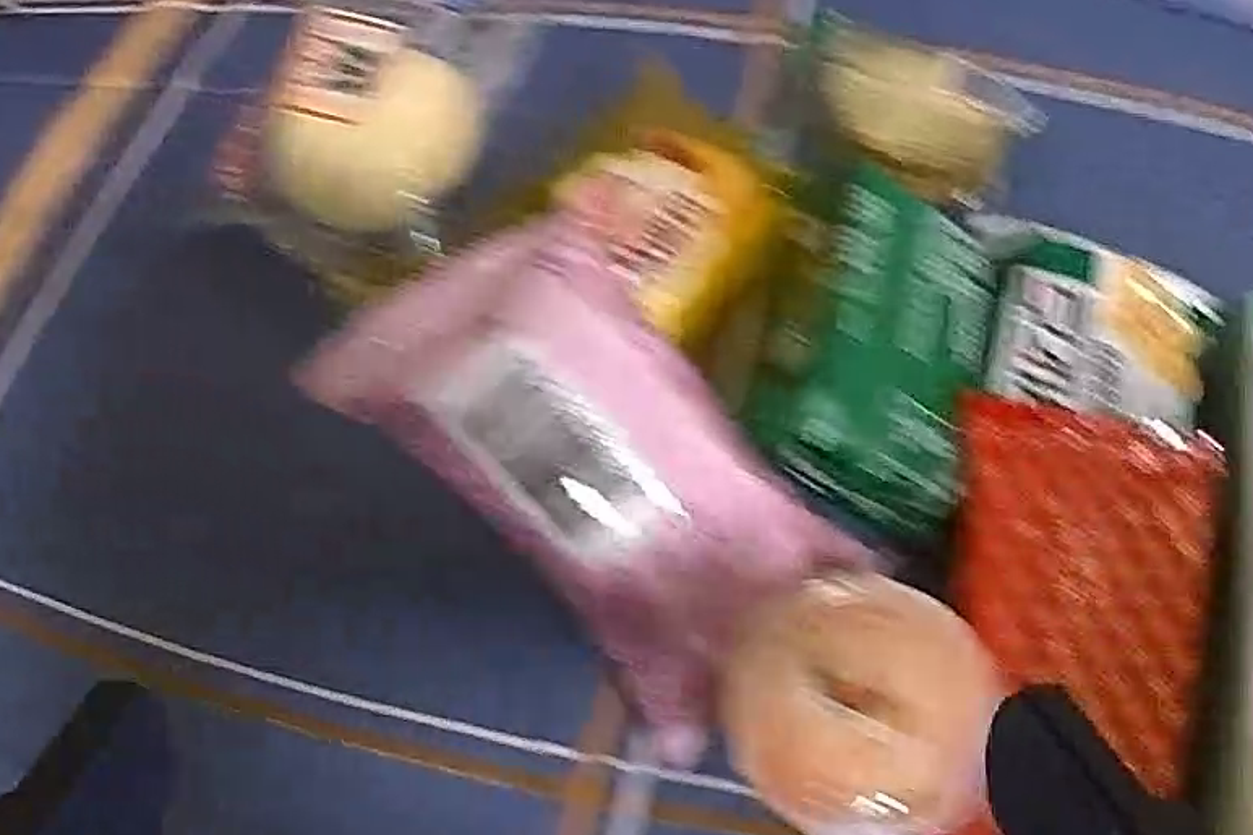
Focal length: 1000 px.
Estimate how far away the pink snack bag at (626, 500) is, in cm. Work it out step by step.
True size ≈ 8.7 cm
Edge pixels: (414, 280), (742, 621)
Apparent size = √((742 − 414)² + (621 − 280)²) = 473 px
Distance from the camera = focal length × true size / apparent size = 1000 × 8.7 / 473 = 18.4 cm
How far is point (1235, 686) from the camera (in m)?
0.159
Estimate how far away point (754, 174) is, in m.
0.227
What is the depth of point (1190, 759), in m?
0.162
